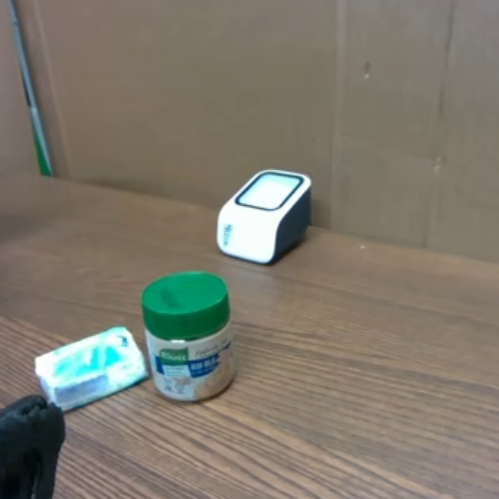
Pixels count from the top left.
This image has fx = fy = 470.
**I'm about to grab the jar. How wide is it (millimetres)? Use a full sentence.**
To fit around the jar, the fingers should spread 63 millimeters.

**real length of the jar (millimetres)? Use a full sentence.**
Measured along its longest side, the jar is about 101 millimeters.

